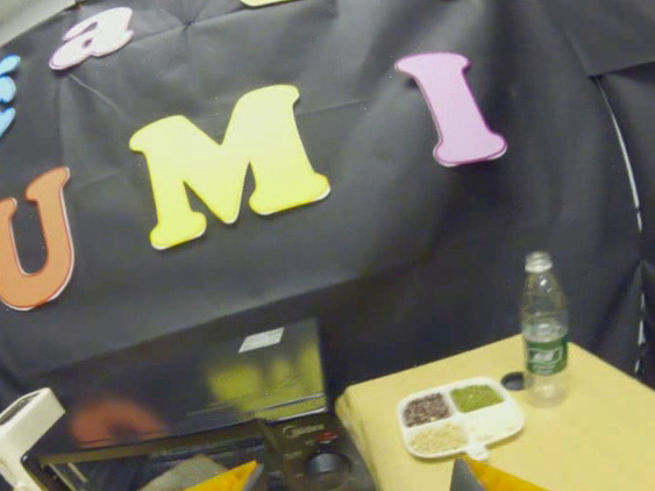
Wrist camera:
Find the depth of the white divided dish at (460, 419). Report lengths in cm. -> 40.9 centimeters.
Which is further into the scene, point (591, 256) or point (127, 467)? -> Point (591, 256).
Am I right that point (463, 253) is closer to the camera than point (602, 415), or not? (Y/N) -> N.
